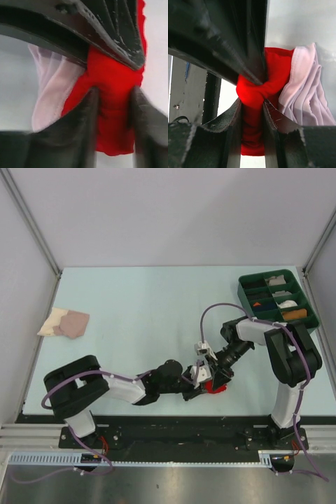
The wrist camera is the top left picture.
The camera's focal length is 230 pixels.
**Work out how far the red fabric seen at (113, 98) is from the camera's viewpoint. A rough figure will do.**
14 centimetres

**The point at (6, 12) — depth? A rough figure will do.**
11 centimetres

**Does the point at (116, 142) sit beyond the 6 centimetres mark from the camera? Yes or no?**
Yes

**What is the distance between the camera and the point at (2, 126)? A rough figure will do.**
19 centimetres

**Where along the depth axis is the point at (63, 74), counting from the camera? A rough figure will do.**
19 centimetres

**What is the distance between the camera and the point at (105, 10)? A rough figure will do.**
12 centimetres

